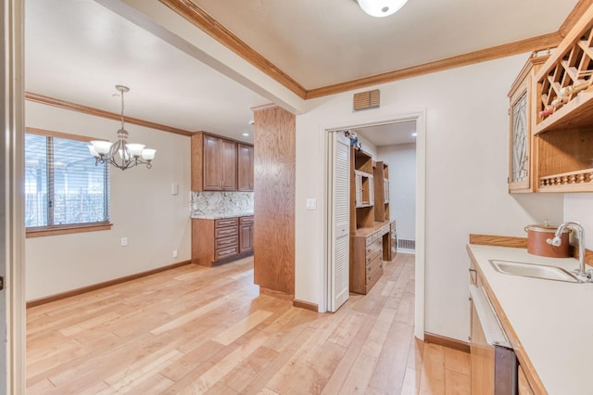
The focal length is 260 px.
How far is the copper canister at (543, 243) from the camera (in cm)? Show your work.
Edge pixels: (526, 240), (569, 240)
True size ~ 26.9 cm
Size in pixels = 569 - 526 = 43 px
Depth = focal length * true size / size in pixels = 260 * 26.9 / 43 = 162.7 cm
